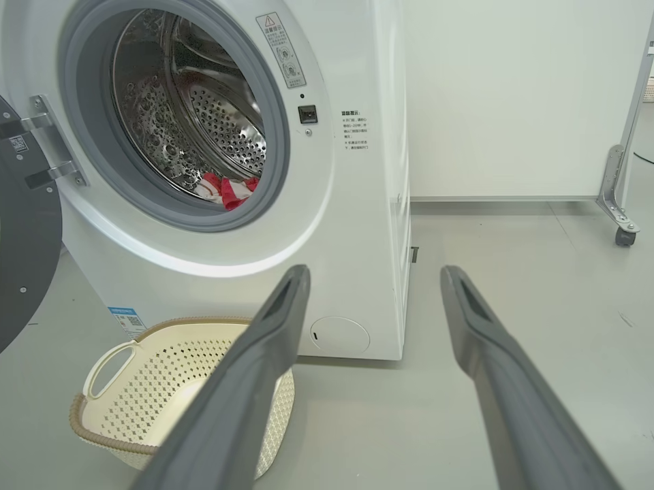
Operator: What's the depth to the spot at (317, 217) in millimetres?
Robot: ~451 mm
Operator: How much is the distance from the spot at (126, 192) to the spot at (466, 414) in millimetres?
Robot: ~611 mm
Operator: Find the distance between the spot at (466, 414) and the camera. Report lengths in millimetres.
Robot: ~497 mm
Operator: The spot at (575, 275) — depth in millimetres?
Robot: ~716 mm
Operator: Can you tell if the spot at (565, 215) is closer to the camera than the spot at (195, 304)? Reply YES or NO.
Robot: NO
Operator: So how far away from us is the spot at (126, 192) in this picture in millimetres?
Robot: ~515 mm
